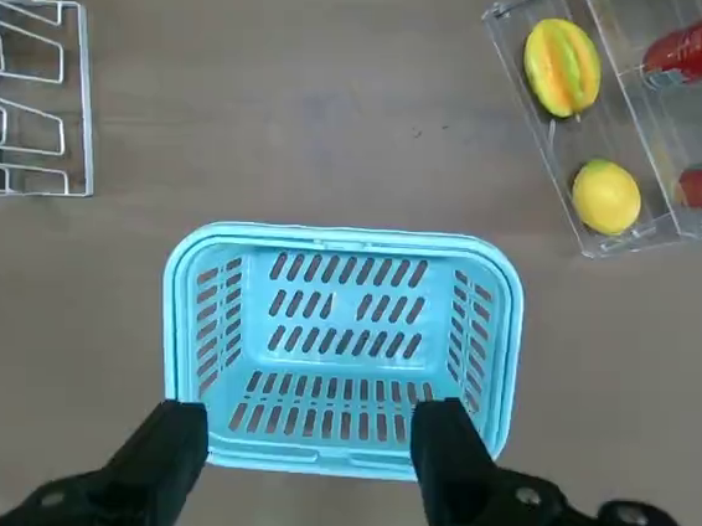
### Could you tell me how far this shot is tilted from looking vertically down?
10°.

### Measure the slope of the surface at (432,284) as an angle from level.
5°.

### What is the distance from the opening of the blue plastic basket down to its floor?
181 mm.

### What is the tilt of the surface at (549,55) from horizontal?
23°.

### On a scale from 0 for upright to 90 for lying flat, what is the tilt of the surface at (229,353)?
4°.

